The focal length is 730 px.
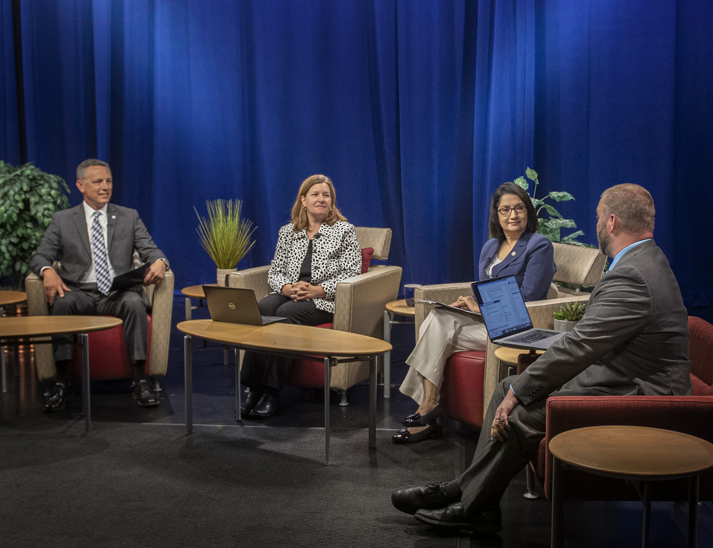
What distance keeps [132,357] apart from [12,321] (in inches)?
25.0

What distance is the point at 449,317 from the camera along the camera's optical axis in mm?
3272

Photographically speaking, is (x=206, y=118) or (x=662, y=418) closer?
(x=662, y=418)

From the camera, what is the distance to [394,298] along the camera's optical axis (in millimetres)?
4396

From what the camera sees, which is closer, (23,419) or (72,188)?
(23,419)

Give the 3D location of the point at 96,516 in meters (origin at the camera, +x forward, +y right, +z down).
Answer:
(2.54, -0.90, 0.84)

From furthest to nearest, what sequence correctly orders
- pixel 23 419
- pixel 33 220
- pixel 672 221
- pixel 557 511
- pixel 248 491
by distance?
pixel 672 221 > pixel 33 220 > pixel 23 419 > pixel 248 491 > pixel 557 511

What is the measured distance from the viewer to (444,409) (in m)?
3.35

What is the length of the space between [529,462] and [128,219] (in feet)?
8.96

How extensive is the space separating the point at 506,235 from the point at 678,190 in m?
3.10

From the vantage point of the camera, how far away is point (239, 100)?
21.9 feet

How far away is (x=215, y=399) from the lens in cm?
399

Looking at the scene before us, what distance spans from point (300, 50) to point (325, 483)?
460 centimetres

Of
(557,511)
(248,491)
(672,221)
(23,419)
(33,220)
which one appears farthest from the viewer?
(672,221)

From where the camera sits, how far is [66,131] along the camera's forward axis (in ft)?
22.5

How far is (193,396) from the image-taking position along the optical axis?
4040 millimetres

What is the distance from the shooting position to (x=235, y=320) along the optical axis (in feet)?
11.4

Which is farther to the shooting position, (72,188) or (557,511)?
(72,188)

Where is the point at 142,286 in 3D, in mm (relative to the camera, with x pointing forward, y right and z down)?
(4113, -1207, 71)

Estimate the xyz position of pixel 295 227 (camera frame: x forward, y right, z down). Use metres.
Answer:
(4.23, -0.35, -0.27)

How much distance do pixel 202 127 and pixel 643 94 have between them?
384 centimetres

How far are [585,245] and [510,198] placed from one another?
1156mm

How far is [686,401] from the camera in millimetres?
2009
